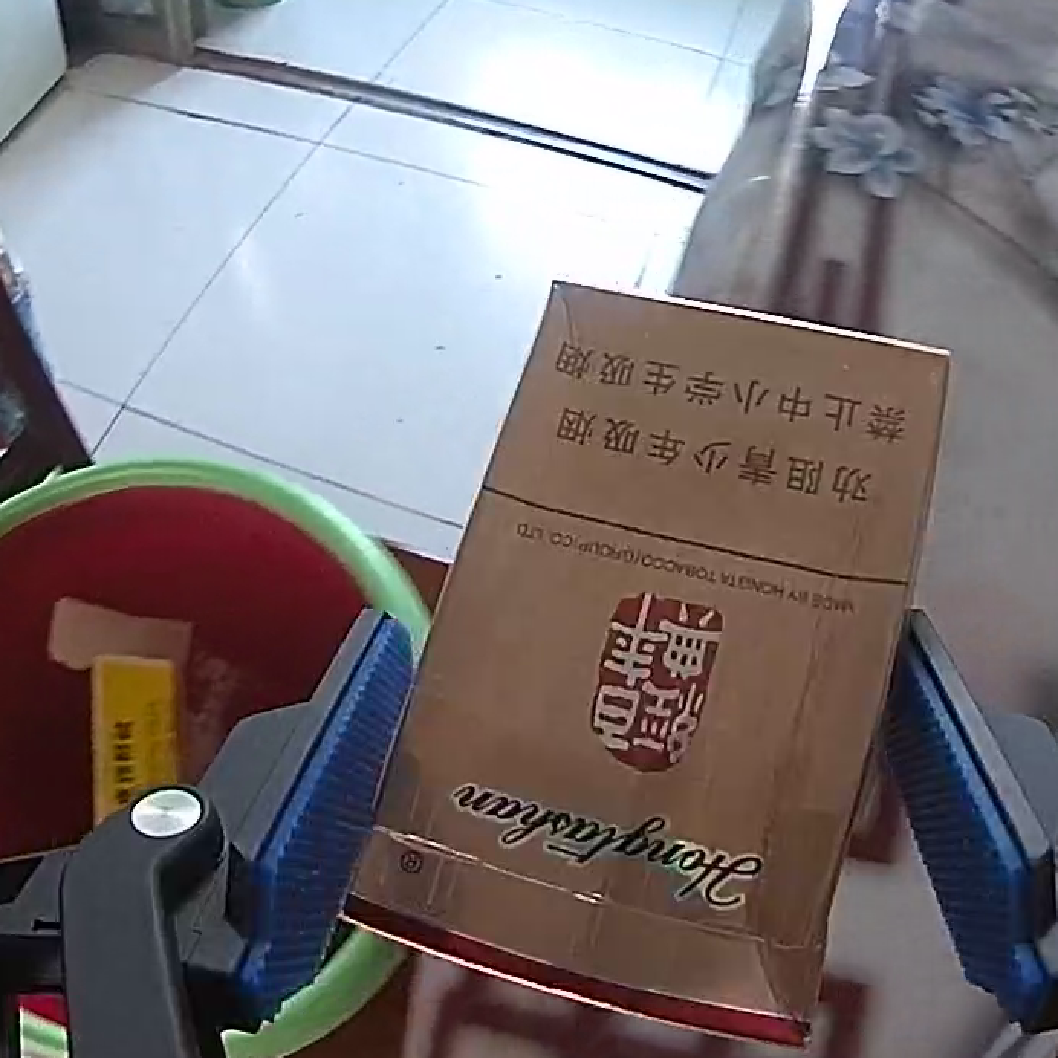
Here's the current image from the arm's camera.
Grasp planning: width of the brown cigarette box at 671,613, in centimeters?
5.2 cm

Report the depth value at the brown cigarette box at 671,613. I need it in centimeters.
10.6 cm

